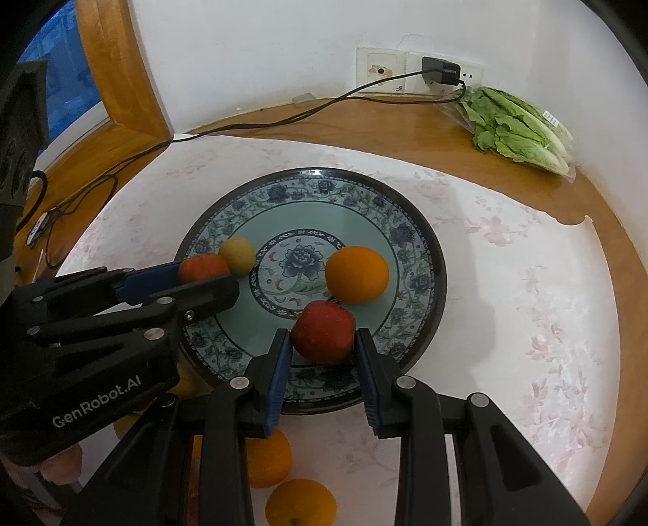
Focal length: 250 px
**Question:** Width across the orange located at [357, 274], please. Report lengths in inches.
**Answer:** 1.4 in

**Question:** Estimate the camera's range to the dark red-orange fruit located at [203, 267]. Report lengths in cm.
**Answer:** 12.6 cm

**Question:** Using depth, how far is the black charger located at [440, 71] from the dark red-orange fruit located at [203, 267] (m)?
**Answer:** 0.414 m

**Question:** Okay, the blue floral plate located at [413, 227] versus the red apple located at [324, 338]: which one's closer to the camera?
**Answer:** the red apple

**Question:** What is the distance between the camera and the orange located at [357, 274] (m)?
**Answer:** 0.126 m

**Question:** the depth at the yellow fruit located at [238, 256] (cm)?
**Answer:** 14.3 cm

